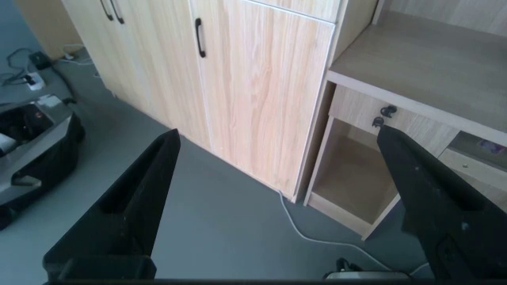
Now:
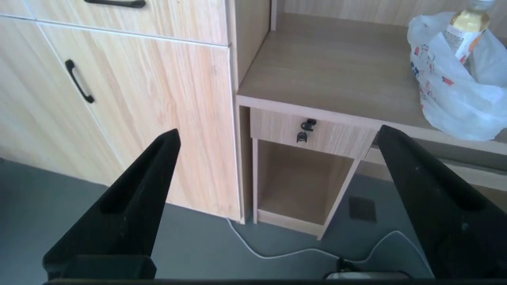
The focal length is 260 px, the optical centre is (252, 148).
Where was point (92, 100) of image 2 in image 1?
[204, 55]
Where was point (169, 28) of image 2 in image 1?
[289, 0]
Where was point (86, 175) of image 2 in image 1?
[174, 123]
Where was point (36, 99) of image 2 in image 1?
[161, 48]
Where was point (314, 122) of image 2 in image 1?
[395, 109]
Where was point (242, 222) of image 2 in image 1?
[293, 201]
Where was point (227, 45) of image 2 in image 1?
[334, 22]
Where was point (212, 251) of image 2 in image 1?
[260, 217]
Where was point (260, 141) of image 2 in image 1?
[335, 120]
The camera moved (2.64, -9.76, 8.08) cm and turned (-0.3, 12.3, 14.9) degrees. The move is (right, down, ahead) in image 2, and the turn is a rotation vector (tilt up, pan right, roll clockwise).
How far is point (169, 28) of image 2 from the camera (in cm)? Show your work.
In image 1: (289, 0)
Lens distortion: small
With the camera's turn undone = (289, 0) rotated by (0.3, -12.3, -14.9) degrees = (194, 0)
Shift in y = 0 - 28 = -28 px
Pixels from centre = 0 - 148 = -148 px
Depth = (focal length * move down - pixels from centre * move ahead) / shift = (260 * (-9.76) - (-148) * 8.08) / (-28) = (-2537.6 - (-1195.84)) / (-28) = -1341.76 / (-28) = 47.9 cm
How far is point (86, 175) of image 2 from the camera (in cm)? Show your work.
In image 1: (174, 123)
Lens distortion: small
With the camera's turn undone = (174, 123) rotated by (0.3, -12.3, -14.9) degrees = (104, 150)
Shift in y = 150 - 175 = -25 px
Pixels from centre = 150 - 148 = 2 px
Depth = (focal length * move down - pixels from centre * move ahead) / shift = (260 * (-9.76) - 2 * 8.08) / (-25) = (-2537.6 - 16.16) / (-25) = -2553.76 / (-25) = 102.2 cm
